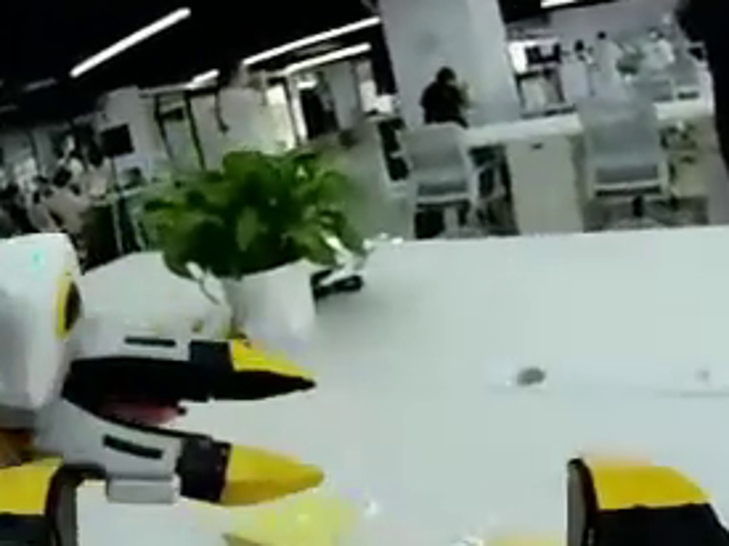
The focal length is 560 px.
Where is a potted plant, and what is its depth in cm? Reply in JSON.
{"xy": [261, 218], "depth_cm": 84.6}
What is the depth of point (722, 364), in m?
0.505
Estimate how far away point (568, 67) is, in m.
5.294
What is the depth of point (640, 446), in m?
0.435
